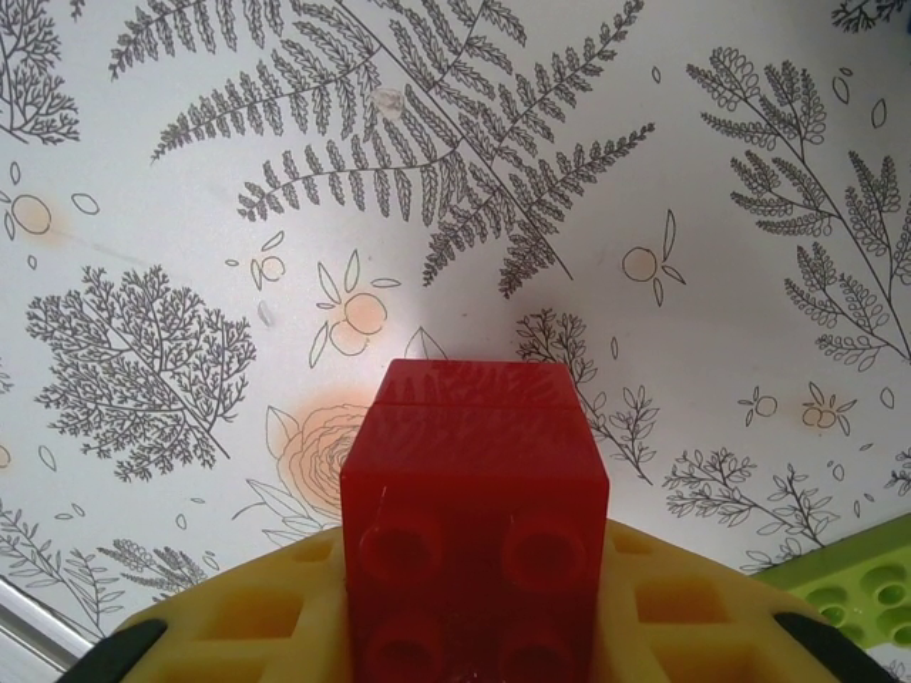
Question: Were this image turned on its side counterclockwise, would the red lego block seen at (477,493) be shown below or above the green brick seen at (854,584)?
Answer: below

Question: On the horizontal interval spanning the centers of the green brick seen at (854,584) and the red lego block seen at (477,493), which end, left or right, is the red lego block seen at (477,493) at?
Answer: left

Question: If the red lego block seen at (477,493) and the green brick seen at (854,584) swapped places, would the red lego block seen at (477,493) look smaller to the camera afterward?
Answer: yes

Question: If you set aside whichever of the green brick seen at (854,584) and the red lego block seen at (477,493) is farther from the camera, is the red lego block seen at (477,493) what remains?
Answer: yes

